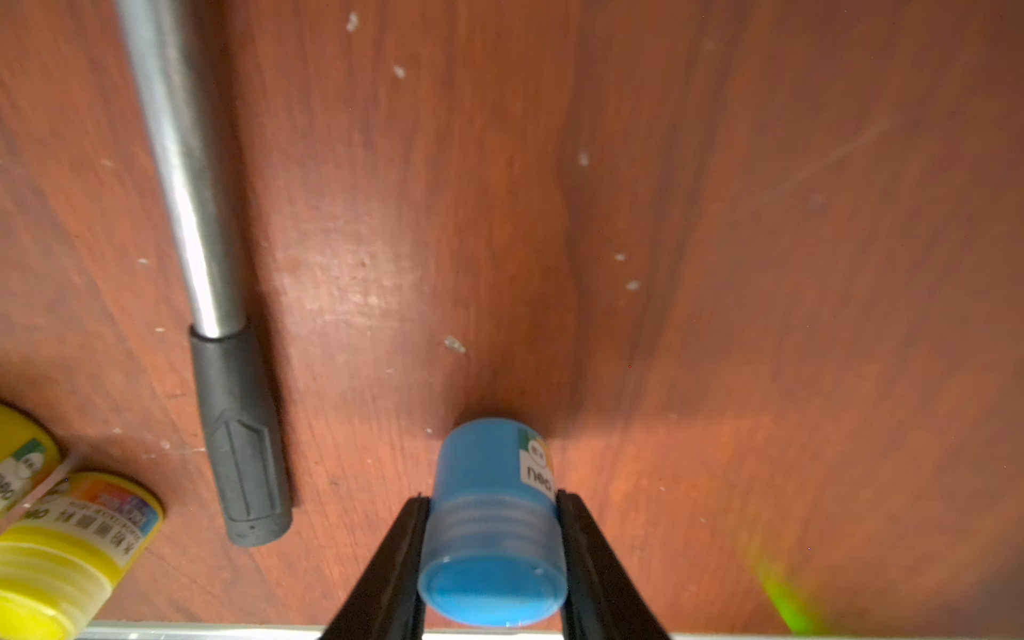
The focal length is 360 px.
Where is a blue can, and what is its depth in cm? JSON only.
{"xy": [492, 563], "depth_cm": 7.0}
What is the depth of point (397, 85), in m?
0.06
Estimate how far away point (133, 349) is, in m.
0.09
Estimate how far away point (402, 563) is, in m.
0.07
